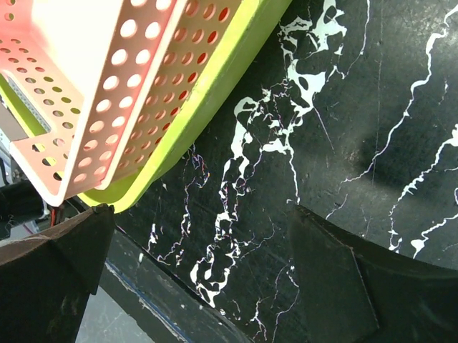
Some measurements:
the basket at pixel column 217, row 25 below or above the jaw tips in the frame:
above
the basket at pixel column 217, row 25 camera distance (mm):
178
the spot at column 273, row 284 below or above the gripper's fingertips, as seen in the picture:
below
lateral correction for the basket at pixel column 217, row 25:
right
